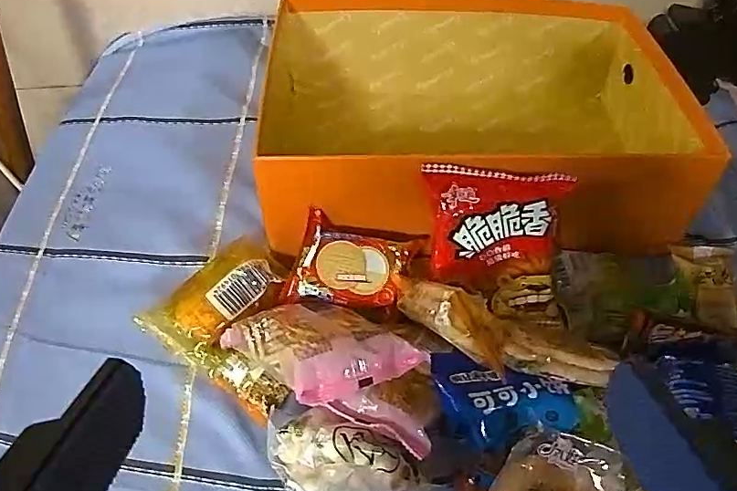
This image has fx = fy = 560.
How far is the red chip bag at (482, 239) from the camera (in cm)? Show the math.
Actual size ~ 7.8 cm
Edges: (433, 234), (556, 247)
Size in the image = sqrt((556 - 433)**2 + (247 - 234)**2) = 124 px
Distance = focal length * actual size / size in the image = 560 * 7.8 / 124 = 35.2 cm
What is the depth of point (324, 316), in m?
0.32
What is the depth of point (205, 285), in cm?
35.0
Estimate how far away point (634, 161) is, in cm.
33.6
